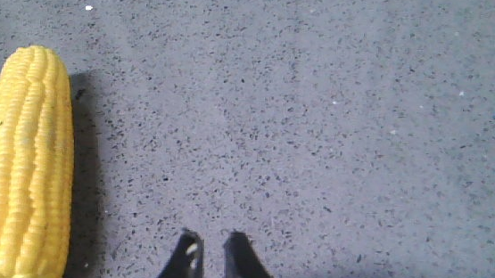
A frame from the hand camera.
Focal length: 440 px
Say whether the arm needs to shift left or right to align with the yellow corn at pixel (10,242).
Left.

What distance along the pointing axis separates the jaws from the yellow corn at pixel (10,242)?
61mm.

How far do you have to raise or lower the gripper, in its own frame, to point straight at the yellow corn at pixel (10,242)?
Down 32mm.

